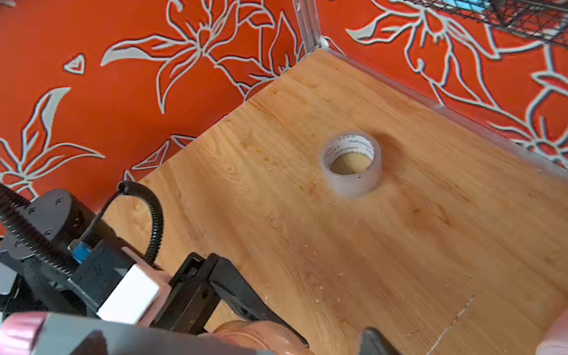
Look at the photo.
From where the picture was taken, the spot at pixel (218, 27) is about 27.2 in away.
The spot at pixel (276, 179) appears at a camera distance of 24.3 in.
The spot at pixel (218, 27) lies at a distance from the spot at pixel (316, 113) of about 10.8 in.
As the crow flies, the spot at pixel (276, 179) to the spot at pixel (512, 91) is 14.4 in.
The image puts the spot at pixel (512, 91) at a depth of 20.0 in.
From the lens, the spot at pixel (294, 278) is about 19.9 in away.
